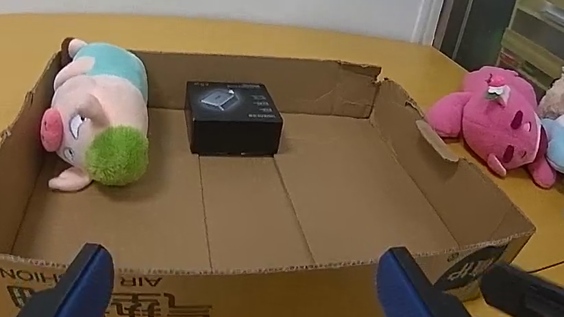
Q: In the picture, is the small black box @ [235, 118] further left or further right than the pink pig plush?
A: right
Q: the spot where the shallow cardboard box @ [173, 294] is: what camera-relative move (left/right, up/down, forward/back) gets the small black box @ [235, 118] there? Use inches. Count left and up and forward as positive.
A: [1.3, -4.3, -8.7]
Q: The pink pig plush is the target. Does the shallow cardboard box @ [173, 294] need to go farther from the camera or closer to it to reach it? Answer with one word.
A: farther
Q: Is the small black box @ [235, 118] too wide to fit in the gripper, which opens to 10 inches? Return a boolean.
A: false
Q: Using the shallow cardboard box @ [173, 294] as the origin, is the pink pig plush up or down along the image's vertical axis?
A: up
